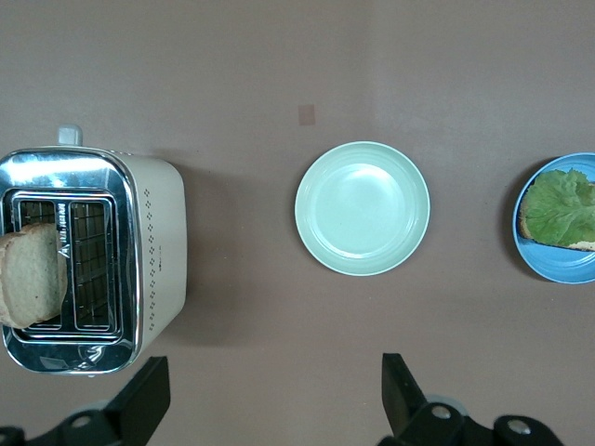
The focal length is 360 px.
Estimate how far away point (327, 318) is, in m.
0.575
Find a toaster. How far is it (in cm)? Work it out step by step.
Position in the image: (114, 203)
Opposite edges: (93, 149), (93, 374)
Size in the image = 374 - 149 = 225 px
True size ~ 24.8 cm
Depth = focal length * true size / size in the image = 360 * 24.8 / 225 = 39.7 cm
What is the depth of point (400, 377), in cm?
12.7
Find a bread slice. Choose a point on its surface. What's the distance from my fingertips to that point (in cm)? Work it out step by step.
Where the fingertips would meet: pixel (277, 363), depth ~ 16.4 cm
Bread slice: pixel (33, 279), depth ~ 36.6 cm
Forward = object depth - fingertip depth = 36.6 - 16.4 = 20.2 cm
Right of the fingertips ~ -26.3 cm
Down from the fingertips ~ -0.9 cm
Straight-line distance = sqrt(forward**2 + right**2 + down**2) = sqrt(20.2**2 + (-26.3)**2 + (-0.9)**2) = 33.2 cm
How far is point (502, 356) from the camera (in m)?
0.584
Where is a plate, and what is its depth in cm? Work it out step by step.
Position in the image: (363, 199)
Opposite edges: (314, 256), (410, 160)
Size in the image = sqrt((410 - 314)**2 + (256 - 160)**2) = 136 px
True size ~ 20.0 cm
Depth = focal length * true size / size in the image = 360 * 20.0 / 136 = 52.9 cm
